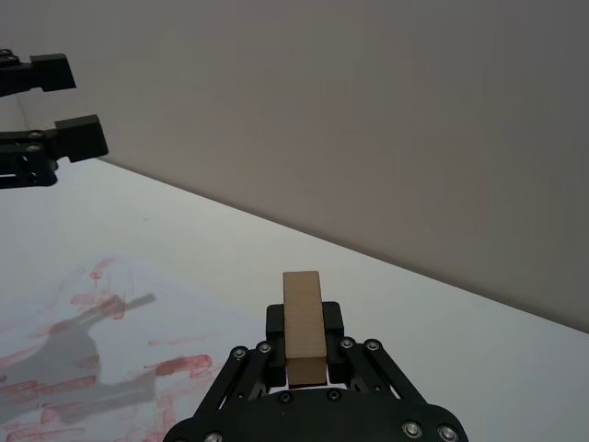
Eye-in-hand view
| the stamp at <304, 322> distance from the paper at <84, 341> | 234 millimetres |
| measured distance point <323, 122> to point <152, 100> | 264 millimetres |
| distance between point <36, 124> and point <85, 222> | 370 millimetres |
| lens-to-stamp at <304, 322> distance | 153 millimetres |
| Distance (point <373, 309>, point <227, 373>) | 238 millimetres |
| sensor-to-paper at <84, 341> distance | 294 millimetres |
